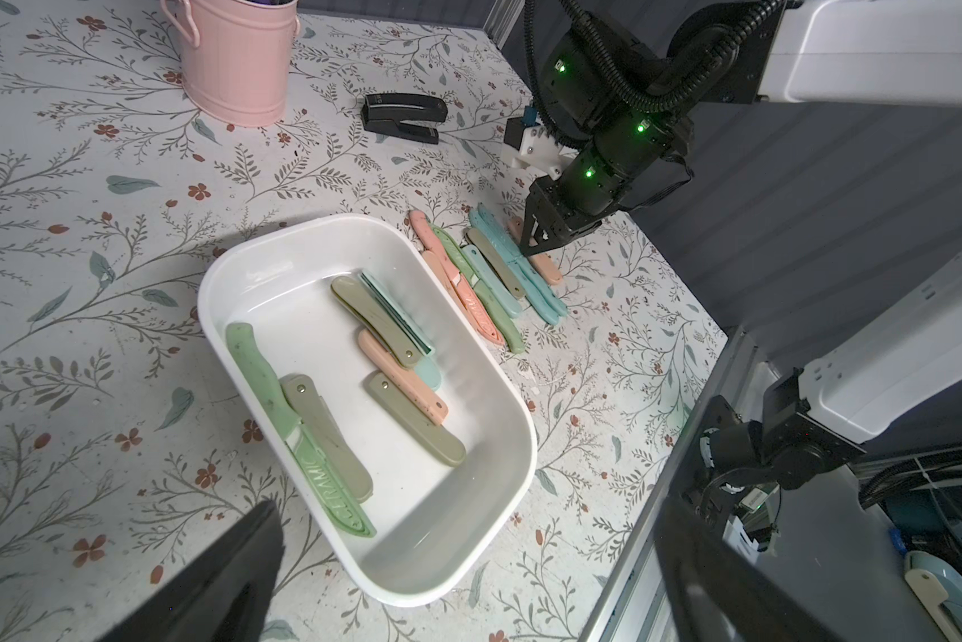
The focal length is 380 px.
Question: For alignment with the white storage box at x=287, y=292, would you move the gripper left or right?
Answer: left

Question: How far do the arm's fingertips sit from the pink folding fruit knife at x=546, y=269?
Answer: 41.9 centimetres

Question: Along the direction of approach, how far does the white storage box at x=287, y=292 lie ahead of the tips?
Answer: 23.3 centimetres

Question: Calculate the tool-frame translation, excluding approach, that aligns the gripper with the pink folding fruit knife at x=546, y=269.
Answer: right 10.4 centimetres, down 9.9 centimetres

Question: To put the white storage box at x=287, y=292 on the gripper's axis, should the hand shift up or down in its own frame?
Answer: down

